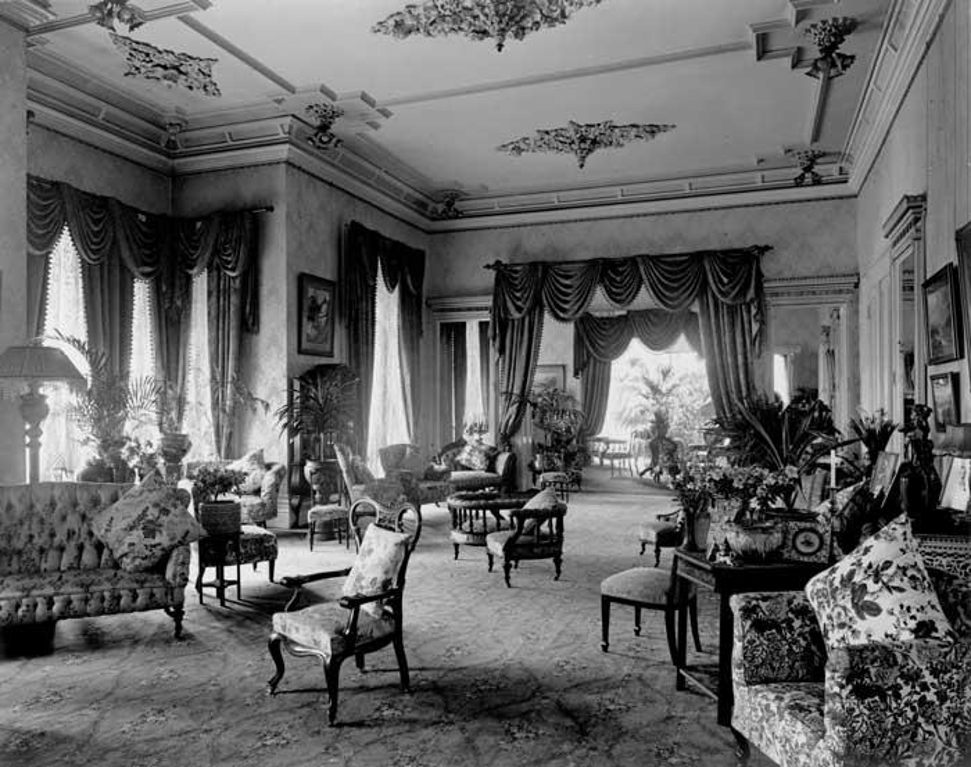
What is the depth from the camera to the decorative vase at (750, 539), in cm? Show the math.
Edge pixels: (725, 539), (784, 539)
Real size across the view ≈ 25.9 cm
Apparent size = 784 − 725 = 59 px
Focal length ≈ 770 px
Depth = focal length × real size ÷ apparent size = 770 × 25.9 ÷ 59 = 338.0 cm
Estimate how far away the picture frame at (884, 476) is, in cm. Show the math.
Edge pixels: (893, 452), (874, 495)
Real size across the view ≈ 31.0 cm
Apparent size = √((893 − 874)² + (495 − 452)²) = 47 px
Depth = focal length × real size ÷ apparent size = 770 × 31.0 ÷ 47 = 507.9 cm
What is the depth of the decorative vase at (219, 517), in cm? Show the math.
Edge pixels: (197, 517), (241, 517)
Real size across the view ≈ 30.7 cm
Apparent size = 241 − 197 = 44 px
Depth = focal length × real size ÷ apparent size = 770 × 30.7 ÷ 44 = 537.2 cm
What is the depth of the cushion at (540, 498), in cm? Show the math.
Edge pixels: (524, 509), (553, 489)
Real size across the view ≈ 28.7 cm
Apparent size = √((553 − 524)² + (509 − 489)²) = 35 px
Depth = focal length × real size ÷ apparent size = 770 × 28.7 ÷ 35 = 631.4 cm
